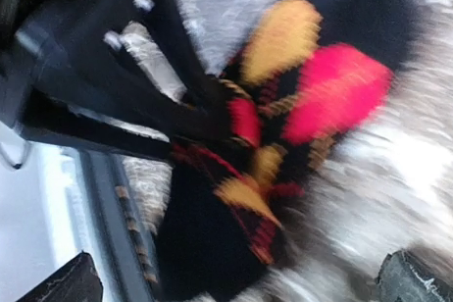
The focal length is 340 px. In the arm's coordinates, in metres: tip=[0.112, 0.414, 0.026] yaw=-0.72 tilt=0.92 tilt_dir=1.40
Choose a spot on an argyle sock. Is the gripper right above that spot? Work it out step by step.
Argyle sock: at (319, 63)
Going straight down, the gripper lands at: (283, 264)
Gap right in the image ≈ 0.020 m
Gap up in the image ≈ 0.073 m
Image right, in the arm's axes = (cos(yaw), sin(yaw)) = (cos(-0.72), sin(-0.72)) = (0.752, -0.659)
Image up, in the arm's axes = (-sin(yaw), cos(yaw)) = (0.659, 0.752)
Move = gap right · image right + gap up · image up = 0.020 · (0.752, -0.659) + 0.073 · (0.659, 0.752) = (0.063, 0.042) m
New position = tip + move = (0.112, 0.414) + (0.063, 0.042) = (0.175, 0.456) m
Distance to move = √(0.063² + 0.042²) = 0.076 m
Lined up (within 0.02 m)? 0.076 ≥ 0.02, so no
